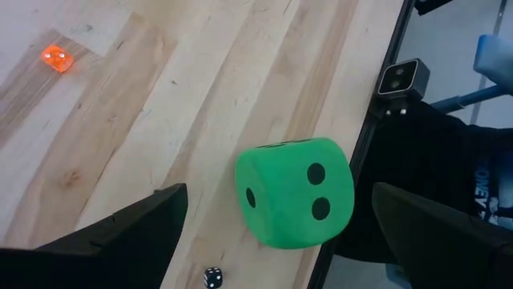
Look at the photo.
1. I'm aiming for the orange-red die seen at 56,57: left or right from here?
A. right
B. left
B
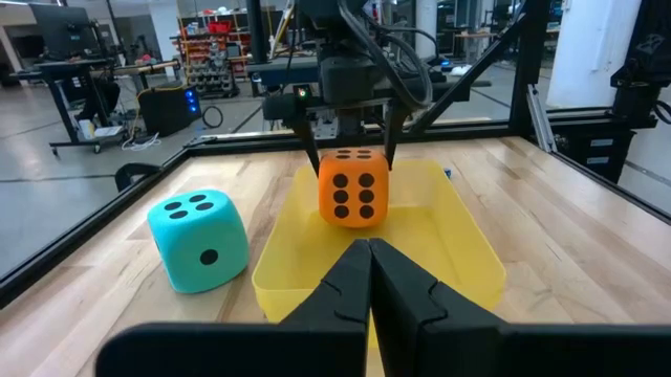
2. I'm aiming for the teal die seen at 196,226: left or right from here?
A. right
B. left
B
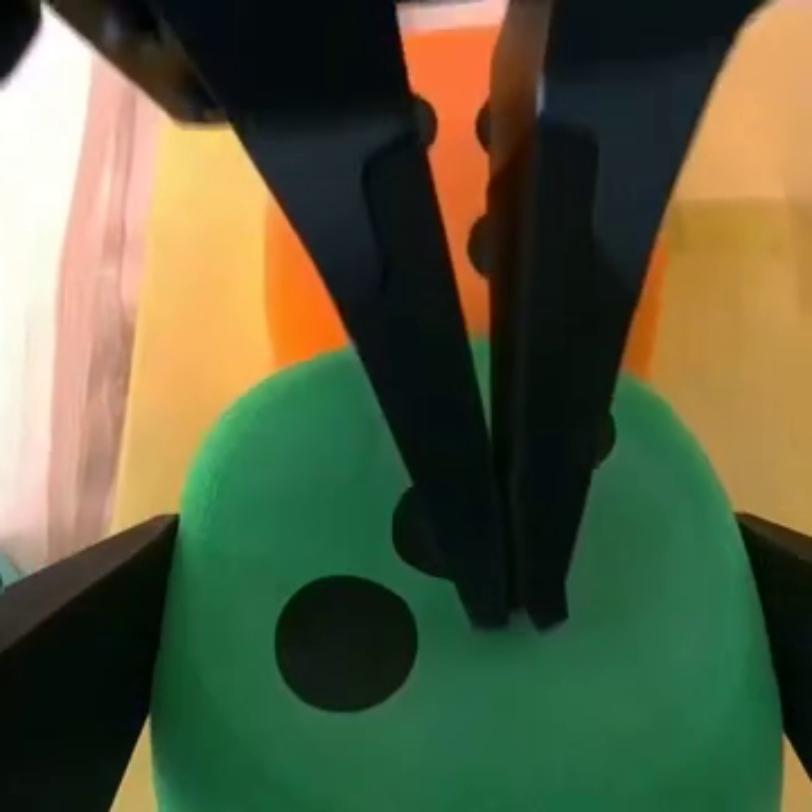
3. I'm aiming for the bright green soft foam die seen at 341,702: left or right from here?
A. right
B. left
B
